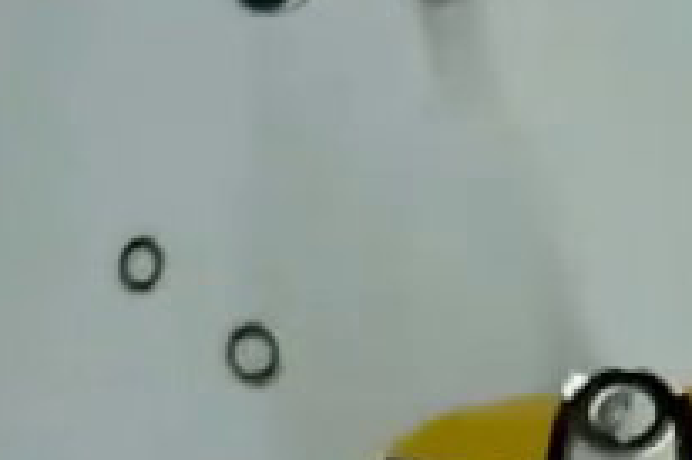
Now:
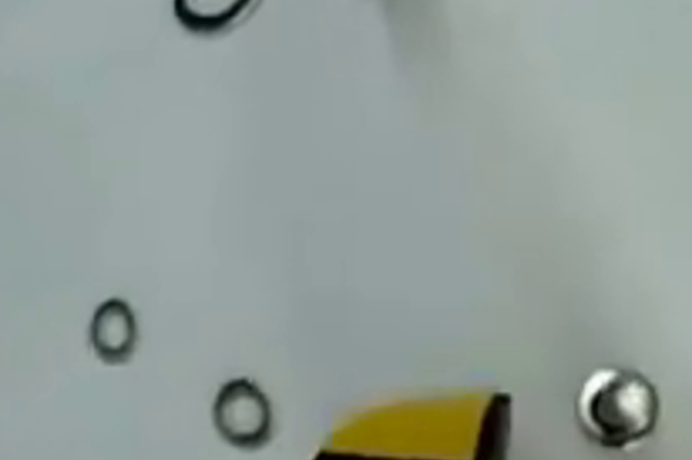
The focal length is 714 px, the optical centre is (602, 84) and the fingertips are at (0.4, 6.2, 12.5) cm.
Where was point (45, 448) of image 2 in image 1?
[56, 365]
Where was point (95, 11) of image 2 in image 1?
out of view
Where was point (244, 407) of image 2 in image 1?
[255, 348]
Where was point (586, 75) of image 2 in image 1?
[598, 103]
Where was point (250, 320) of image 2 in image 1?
[267, 273]
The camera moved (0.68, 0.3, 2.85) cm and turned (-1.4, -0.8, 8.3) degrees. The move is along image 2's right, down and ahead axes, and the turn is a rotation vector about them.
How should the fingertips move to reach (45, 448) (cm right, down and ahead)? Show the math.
Same point in image 1: (56, 365)
Lens distortion: too large to triangulate
Estimated depth: about 14.4 cm
Right of the camera: about -16.8 cm
Down from the camera: about 11.0 cm
From the fingertips = (right, down, depth) - fingertips = (-16.8, 11.0, 14.4) - (0.4, 6.2, 12.5) = (-17.2, 4.8, 1.9) cm
Is that point where the fingertips would close? no
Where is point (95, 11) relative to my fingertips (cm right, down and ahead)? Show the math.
Same point in image 1: out of view, so can't triangulate
Estimated depth: about 21.7 cm
Right of the camera: about -19.0 cm
Down from the camera: about -2.7 cm
From the fingertips = (right, down, depth) - fingertips = (-19.0, -2.7, 21.7) - (0.4, 6.2, 12.5) = (-19.4, -8.9, 9.2) cm
Is that point where the fingertips would close? no
